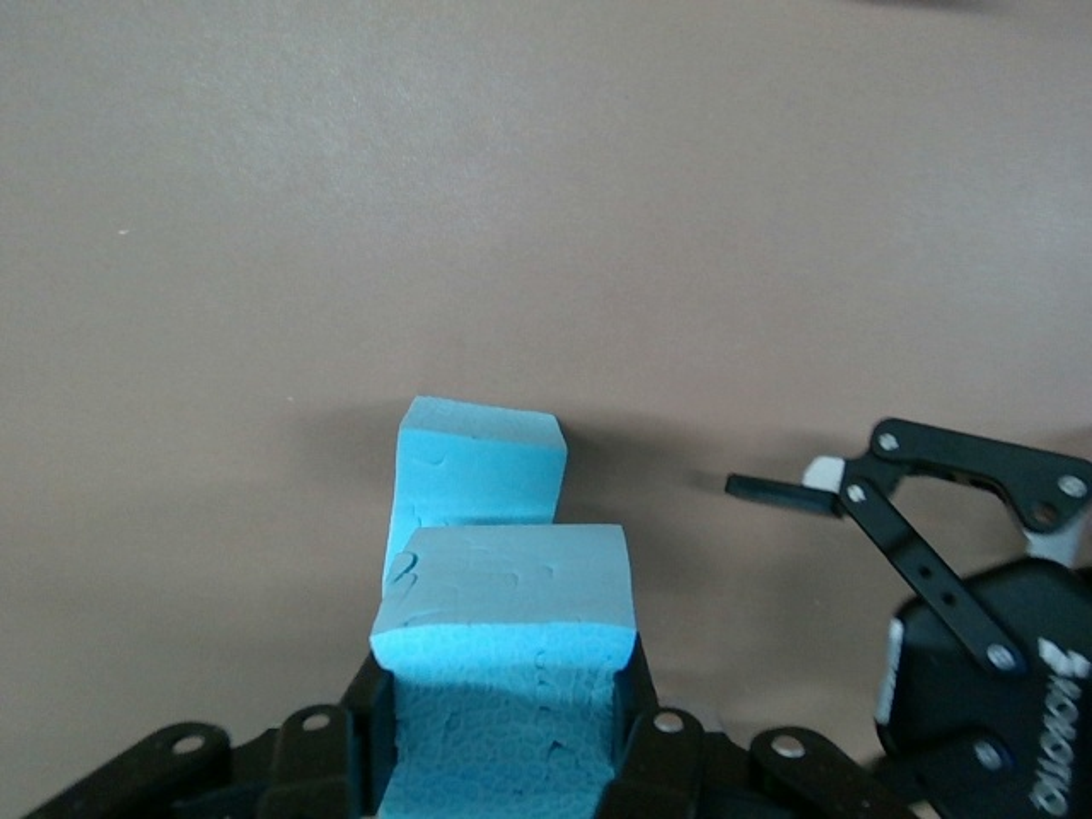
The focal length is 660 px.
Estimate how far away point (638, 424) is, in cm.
29.3
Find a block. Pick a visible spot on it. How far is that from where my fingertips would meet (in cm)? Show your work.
Where the fingertips would meet: at (509, 666), depth: about 16.4 cm
Block: at (471, 461), depth: about 22.2 cm
Ahead = object depth - fingertip depth = 22.2 - 16.4 = 5.8 cm
Right of the fingertips: about -1.6 cm
Down from the fingertips: about -4.7 cm
Straight-line distance = sqrt(ahead^2 + right^2 + down^2) = sqrt(5.8^2 + (-1.6)^2 + (-4.7)^2) = 7.6 cm
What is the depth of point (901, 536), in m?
0.196
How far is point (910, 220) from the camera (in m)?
0.285
